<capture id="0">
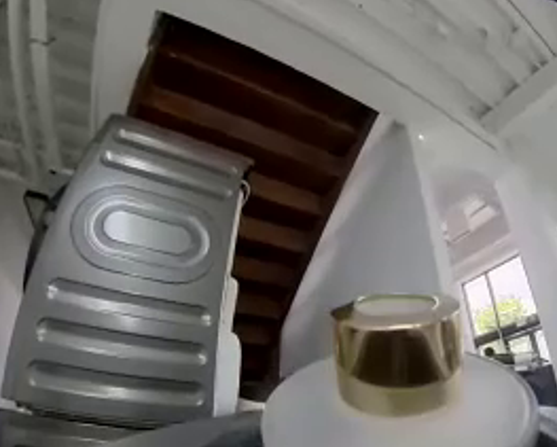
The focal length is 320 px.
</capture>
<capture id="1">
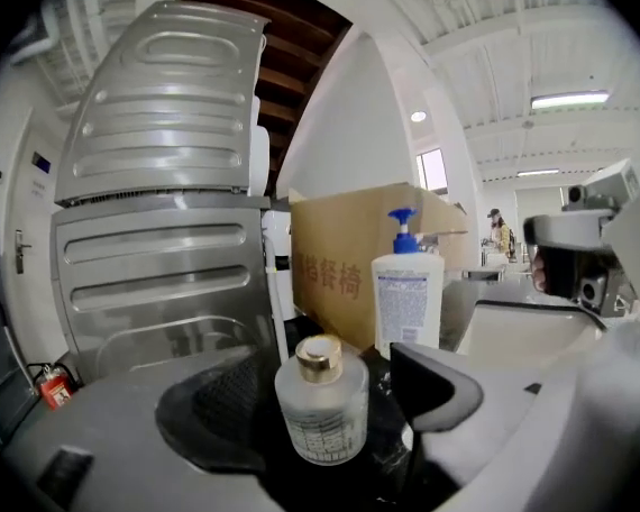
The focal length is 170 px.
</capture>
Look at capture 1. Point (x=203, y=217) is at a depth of thirty-two centimetres.
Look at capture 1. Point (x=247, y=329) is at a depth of thirty-eight centimetres.
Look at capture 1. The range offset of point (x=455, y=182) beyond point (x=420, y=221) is ninety-one centimetres.
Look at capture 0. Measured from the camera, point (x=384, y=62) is one hundred fifty-one centimetres away.
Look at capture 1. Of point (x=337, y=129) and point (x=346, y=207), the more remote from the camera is point (x=337, y=129).
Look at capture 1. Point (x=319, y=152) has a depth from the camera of one hundred forty centimetres.
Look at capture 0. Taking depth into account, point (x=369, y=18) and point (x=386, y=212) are one hundred six centimetres apart.
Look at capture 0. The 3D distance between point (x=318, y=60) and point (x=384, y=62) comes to thirty-four centimetres.
